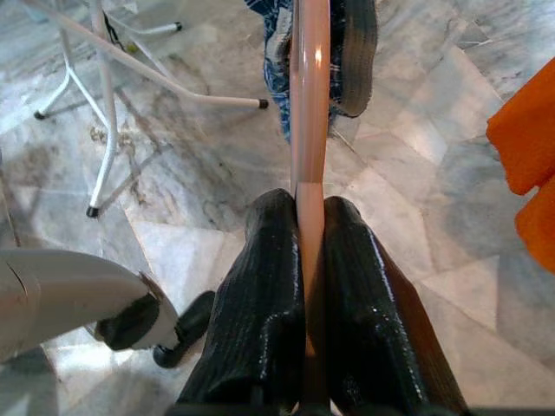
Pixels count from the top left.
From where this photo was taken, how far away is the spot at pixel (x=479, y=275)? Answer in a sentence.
The camera sees the spot at pixel (x=479, y=275) at a depth of 78.7 centimeters.
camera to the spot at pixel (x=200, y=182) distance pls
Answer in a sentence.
The range from the camera to the spot at pixel (x=200, y=182) is 98.9 centimeters.
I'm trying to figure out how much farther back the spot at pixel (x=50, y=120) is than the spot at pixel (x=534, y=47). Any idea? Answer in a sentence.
With the spot at pixel (x=534, y=47) set to zero depth, the spot at pixel (x=50, y=120) sits at 16.1 centimeters.
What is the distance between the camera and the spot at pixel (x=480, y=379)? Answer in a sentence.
From the lens, the spot at pixel (x=480, y=379) is about 70.0 centimeters away.
